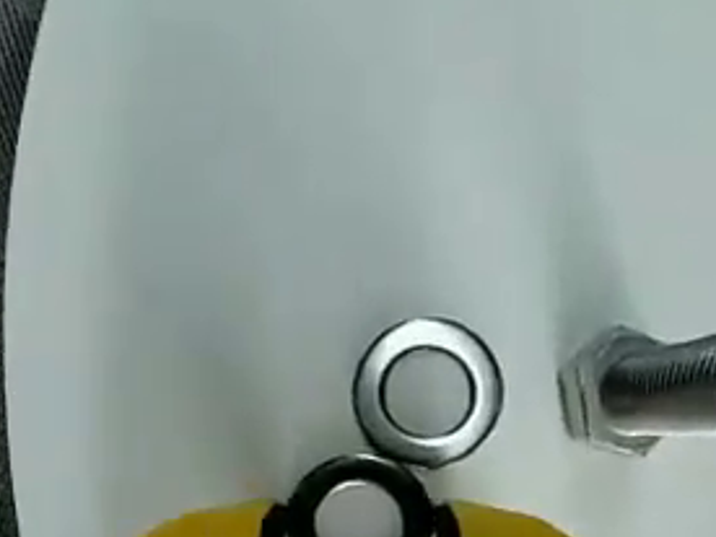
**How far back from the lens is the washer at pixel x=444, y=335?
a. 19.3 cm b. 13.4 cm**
b.

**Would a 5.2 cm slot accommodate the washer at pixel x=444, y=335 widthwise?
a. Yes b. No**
a.

